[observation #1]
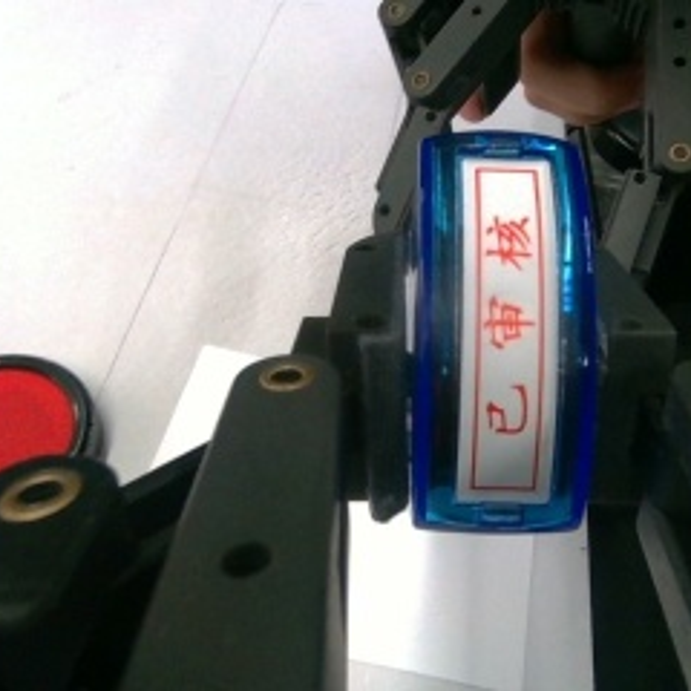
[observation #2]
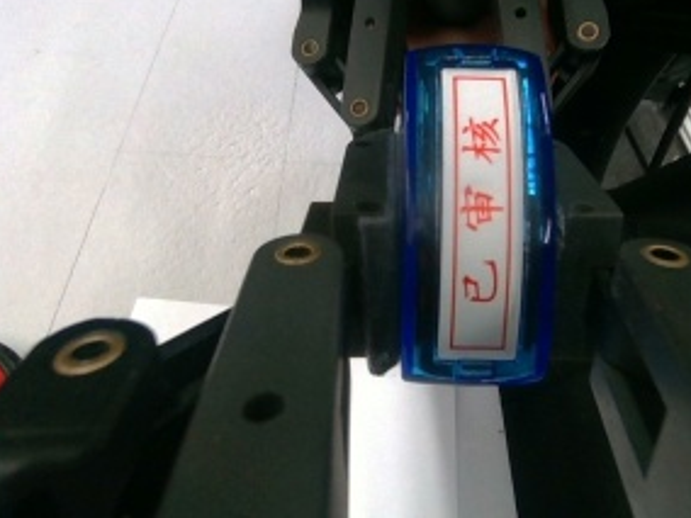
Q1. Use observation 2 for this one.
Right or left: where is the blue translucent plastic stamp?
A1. Right

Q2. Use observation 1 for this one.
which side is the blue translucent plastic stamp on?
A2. Right

